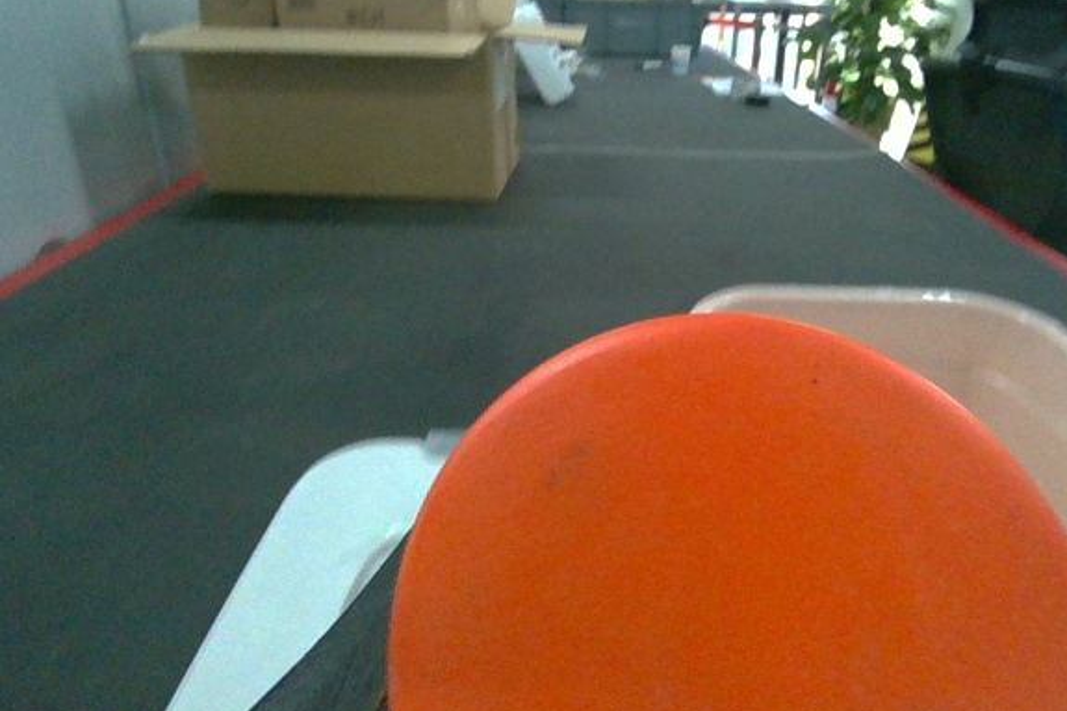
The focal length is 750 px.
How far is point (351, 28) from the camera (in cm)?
106.1
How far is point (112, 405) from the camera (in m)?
0.633
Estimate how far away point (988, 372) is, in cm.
47.6
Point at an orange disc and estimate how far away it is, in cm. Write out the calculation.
Location: (719, 522)
Opposite edges: (416, 524), (1060, 524)
Span in the image = 1060 − 416 = 644 px
Real span ≈ 5.9 cm
Distance from the camera = focal length × real span / span in the image = 750 × 5.9 / 644 = 6.9 cm
